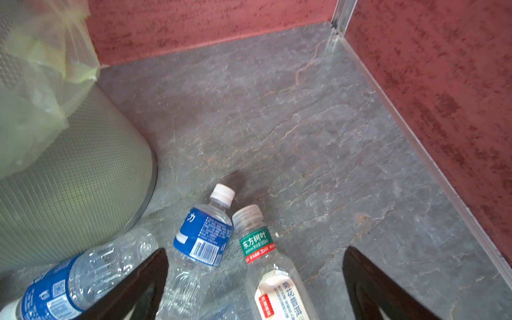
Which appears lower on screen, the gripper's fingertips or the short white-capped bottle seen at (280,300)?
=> In the image, the short white-capped bottle seen at (280,300) appears lower than the gripper's fingertips.
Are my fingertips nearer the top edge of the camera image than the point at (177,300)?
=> Yes.
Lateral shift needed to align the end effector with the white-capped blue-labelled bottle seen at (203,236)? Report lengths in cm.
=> 5.5cm to the left, approximately.
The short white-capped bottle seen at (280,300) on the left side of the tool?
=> No.
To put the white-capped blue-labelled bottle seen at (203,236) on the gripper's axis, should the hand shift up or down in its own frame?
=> Move down.
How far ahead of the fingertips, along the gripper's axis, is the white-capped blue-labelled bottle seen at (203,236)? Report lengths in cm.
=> Something like 8.6cm.
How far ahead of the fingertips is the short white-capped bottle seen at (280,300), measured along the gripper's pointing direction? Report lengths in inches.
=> Roughly 1.5in.
